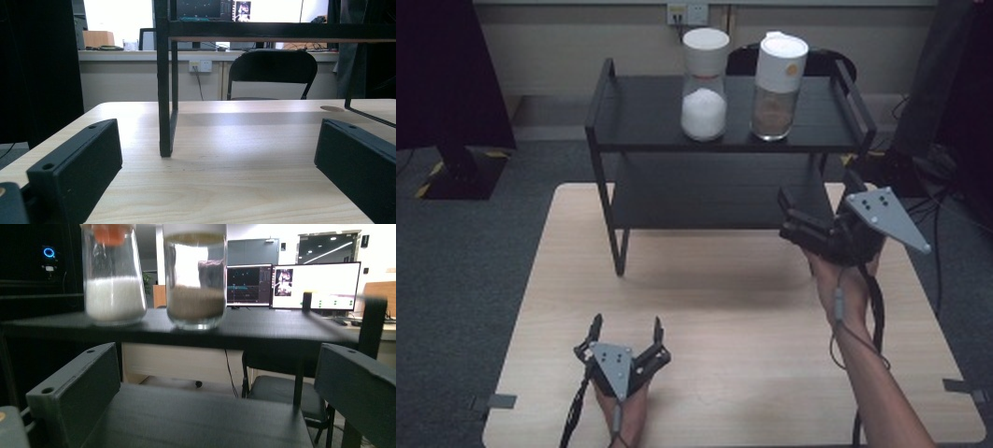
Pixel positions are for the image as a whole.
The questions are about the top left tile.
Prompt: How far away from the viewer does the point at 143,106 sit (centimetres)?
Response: 48.8 centimetres.

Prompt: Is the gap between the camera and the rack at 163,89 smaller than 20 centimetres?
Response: No.

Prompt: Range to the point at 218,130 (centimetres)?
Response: 35.6 centimetres.

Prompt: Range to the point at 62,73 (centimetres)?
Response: 115.3 centimetres.

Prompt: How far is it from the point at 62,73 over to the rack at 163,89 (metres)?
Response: 1.179 metres.

